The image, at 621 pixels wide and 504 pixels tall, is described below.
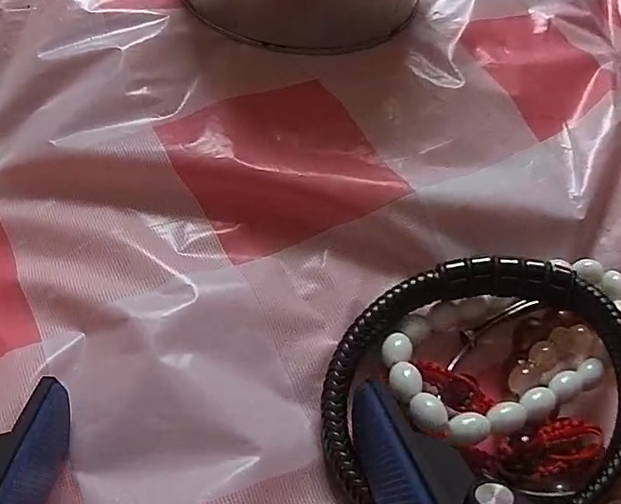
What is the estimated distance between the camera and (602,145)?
169 mm

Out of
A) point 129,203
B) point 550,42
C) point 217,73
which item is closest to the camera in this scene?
point 129,203

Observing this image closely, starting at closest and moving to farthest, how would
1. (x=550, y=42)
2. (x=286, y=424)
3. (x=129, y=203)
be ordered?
(x=286, y=424)
(x=129, y=203)
(x=550, y=42)

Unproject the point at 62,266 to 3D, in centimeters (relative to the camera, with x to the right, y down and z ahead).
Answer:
(-6.7, 0.4, 13.7)

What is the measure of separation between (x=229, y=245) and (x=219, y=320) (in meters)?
0.023

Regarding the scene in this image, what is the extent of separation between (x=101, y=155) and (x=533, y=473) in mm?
144

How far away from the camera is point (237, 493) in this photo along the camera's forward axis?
0.106 m

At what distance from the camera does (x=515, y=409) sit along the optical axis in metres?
0.116

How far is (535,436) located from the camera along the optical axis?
11.4 cm

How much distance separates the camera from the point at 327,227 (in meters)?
0.149

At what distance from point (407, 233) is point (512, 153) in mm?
50

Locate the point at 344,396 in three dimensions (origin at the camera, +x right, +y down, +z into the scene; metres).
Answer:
(0.009, 0.033, 0.123)

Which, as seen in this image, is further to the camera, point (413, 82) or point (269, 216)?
point (413, 82)

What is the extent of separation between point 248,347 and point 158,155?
0.204ft

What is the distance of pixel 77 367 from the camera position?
0.391 ft

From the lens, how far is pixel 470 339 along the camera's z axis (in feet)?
0.457

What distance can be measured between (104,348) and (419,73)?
13.2cm

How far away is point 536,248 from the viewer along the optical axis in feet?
0.504

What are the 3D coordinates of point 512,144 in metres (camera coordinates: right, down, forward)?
(0.067, -0.034, 0.167)

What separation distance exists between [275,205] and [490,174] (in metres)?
0.067

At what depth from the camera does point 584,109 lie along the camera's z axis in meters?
0.178

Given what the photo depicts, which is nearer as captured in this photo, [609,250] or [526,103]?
[609,250]
